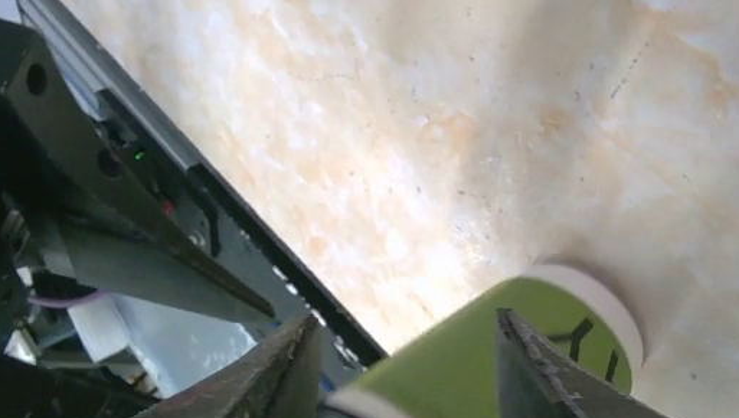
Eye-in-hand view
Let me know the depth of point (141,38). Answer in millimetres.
497
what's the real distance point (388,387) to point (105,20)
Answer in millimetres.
470
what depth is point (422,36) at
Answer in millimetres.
257
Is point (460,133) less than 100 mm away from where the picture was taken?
No.
